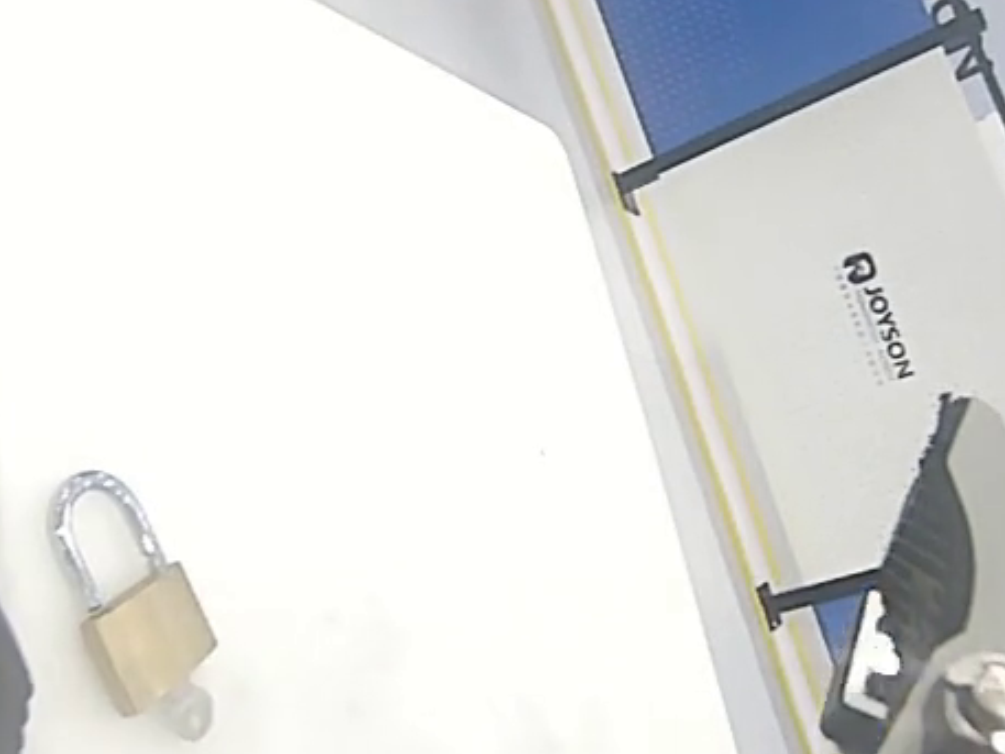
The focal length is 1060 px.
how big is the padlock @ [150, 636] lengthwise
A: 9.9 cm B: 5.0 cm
A: 9.9 cm

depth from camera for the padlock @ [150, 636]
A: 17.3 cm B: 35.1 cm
B: 35.1 cm

